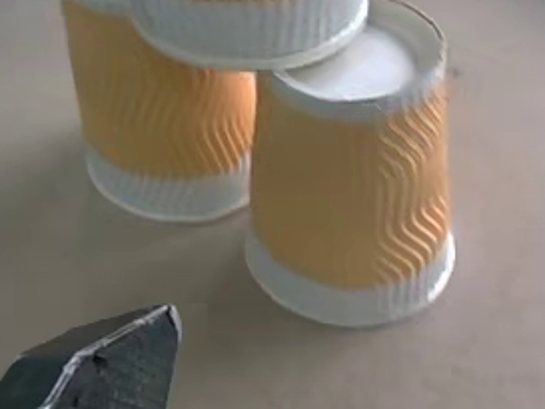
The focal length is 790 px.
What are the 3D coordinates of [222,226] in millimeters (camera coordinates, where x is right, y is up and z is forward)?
(-17, -8, 291)

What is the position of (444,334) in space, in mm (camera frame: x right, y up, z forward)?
(56, -42, 249)

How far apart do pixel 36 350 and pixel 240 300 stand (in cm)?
18.6

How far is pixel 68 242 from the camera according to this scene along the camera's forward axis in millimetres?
292

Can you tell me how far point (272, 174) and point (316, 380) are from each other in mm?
65

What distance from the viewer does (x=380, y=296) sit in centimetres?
24.8

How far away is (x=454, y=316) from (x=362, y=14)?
101mm

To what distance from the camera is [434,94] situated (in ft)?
0.714

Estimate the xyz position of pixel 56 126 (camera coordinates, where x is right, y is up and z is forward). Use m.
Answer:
(-0.086, 0.031, 0.336)

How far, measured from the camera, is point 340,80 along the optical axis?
0.725 ft

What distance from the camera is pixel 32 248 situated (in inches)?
11.45

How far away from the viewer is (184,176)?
285 millimetres

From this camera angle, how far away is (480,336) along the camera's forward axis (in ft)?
0.810

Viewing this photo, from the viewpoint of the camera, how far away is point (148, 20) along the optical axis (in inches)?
8.64

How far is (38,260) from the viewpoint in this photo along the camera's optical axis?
28.7 centimetres
